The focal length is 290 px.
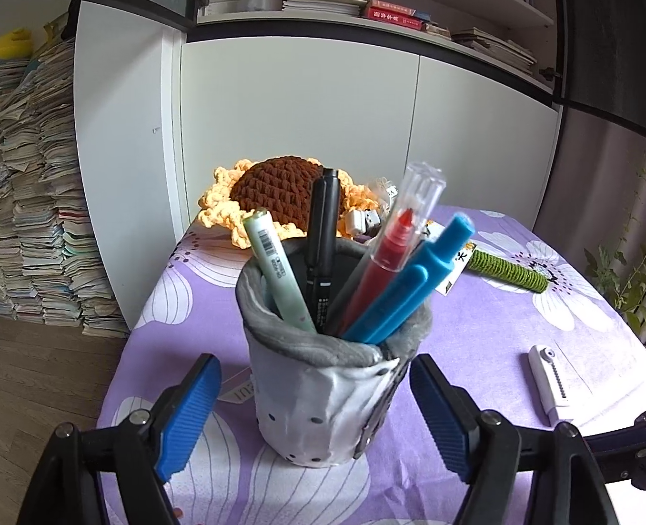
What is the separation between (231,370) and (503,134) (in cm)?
83.6

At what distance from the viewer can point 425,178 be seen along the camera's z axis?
0.222 feet

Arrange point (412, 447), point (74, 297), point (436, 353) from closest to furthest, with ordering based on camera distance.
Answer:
1. point (412, 447)
2. point (436, 353)
3. point (74, 297)

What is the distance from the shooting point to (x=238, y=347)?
0.20 metres

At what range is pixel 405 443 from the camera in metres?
0.14

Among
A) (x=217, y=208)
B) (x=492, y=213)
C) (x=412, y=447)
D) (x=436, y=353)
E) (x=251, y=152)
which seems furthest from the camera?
(x=251, y=152)

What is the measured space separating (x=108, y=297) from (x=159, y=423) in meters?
0.91

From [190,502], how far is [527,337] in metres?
0.29

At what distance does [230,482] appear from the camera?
0.11 metres

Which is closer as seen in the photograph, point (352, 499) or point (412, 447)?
point (352, 499)

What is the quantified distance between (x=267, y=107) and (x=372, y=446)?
0.61m

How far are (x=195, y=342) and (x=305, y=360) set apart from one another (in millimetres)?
150

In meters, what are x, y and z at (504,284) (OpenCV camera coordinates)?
(0.212, 0.023, 0.295)

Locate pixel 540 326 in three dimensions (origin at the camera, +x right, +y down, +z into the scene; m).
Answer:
(0.224, 0.062, 0.235)

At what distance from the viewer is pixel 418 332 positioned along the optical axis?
0.279 ft

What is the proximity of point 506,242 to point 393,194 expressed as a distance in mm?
214

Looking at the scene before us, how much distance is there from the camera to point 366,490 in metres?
0.11

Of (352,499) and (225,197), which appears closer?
(352,499)

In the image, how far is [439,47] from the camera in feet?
1.71

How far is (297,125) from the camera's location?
1.909 ft

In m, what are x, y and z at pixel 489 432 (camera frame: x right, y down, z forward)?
(0.045, 0.045, 0.060)

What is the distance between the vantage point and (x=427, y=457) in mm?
131
